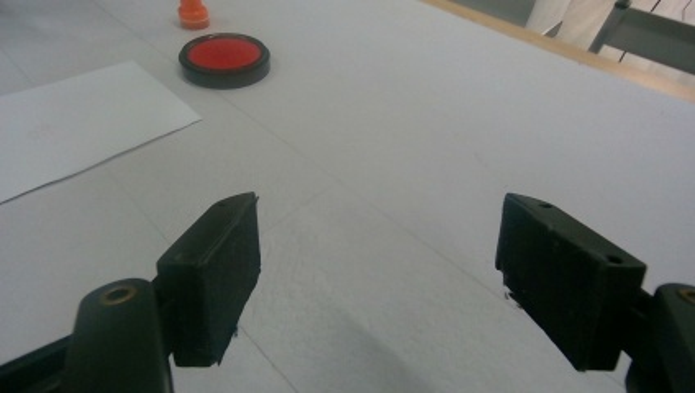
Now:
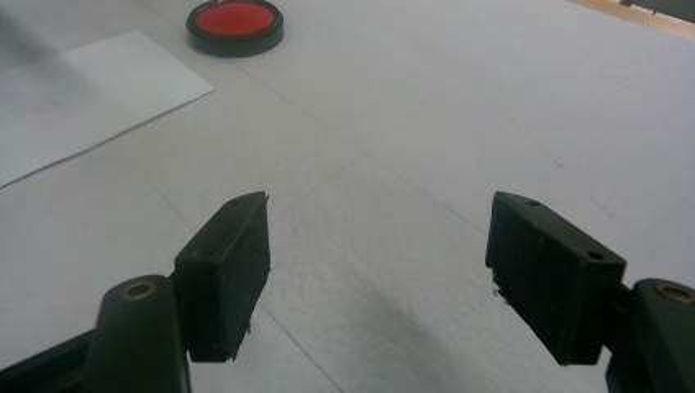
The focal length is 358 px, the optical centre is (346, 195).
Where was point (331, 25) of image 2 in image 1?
[315, 61]
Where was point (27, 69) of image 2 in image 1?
[25, 95]
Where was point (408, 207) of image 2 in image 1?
[376, 231]
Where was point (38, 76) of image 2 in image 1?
[35, 102]
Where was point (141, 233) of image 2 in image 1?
[126, 251]
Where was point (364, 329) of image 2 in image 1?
[328, 343]
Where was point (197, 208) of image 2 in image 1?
[179, 229]
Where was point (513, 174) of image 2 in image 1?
[474, 203]
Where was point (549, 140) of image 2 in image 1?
[509, 172]
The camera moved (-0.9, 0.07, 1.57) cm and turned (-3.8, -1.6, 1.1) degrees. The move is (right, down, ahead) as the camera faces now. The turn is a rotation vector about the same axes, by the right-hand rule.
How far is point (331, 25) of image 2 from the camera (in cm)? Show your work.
Match in image 1: (315, 61)
Lens distortion: small
With the camera's turn undone = (315, 61) rotated by (3.8, 1.6, -1.1) degrees = (321, 34)
Disparity in x = 321 - 331 = -10 px
Pixels from centre = 321 - 346 = -25 px
Depth = (focal length * move right - pixels from centre * move ahead) / disparity = (358 * (-0.9) - (-25) * 1.57) / (-10) = (-322.2 - (-39.25)) / (-10) = -282.95 / (-10) = 28.3 cm
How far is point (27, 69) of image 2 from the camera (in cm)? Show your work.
Match in image 1: (25, 95)
Lens distortion: small
With the camera's turn undone = (25, 95) rotated by (3.8, 1.6, -1.1) degrees = (34, 78)
Disparity in y = 78 - 69 = 9 px, too small to triangulate
Depth by eye ≈ 22.7 cm
